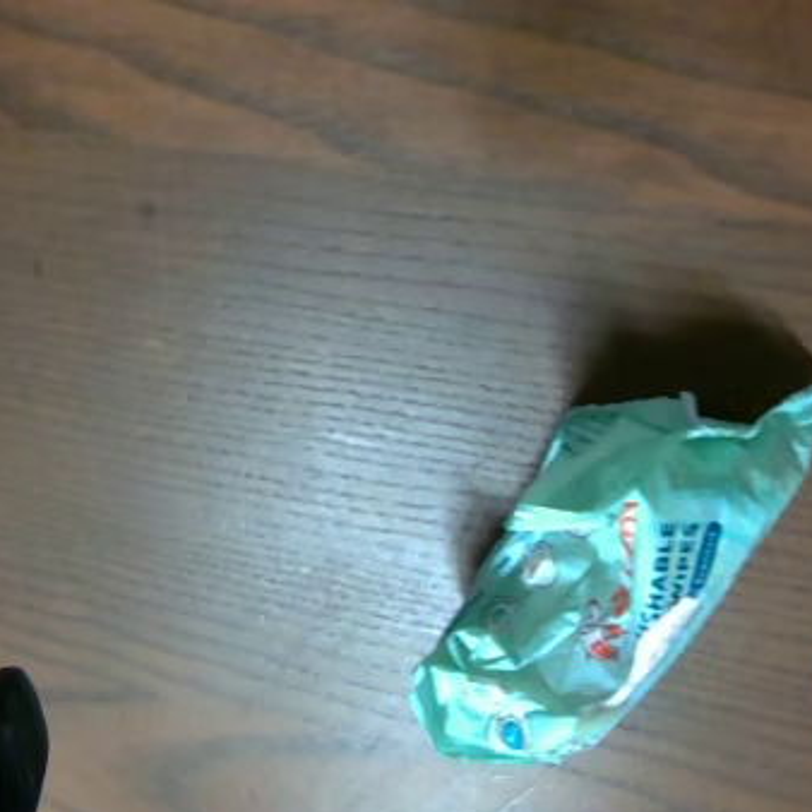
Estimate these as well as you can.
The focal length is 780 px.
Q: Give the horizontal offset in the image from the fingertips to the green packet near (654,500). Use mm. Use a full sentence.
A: Centering the tool tip on the green packet near (654,500) calls for a sideways translation of 49 mm right.
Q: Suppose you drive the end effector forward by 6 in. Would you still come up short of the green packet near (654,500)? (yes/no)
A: No.
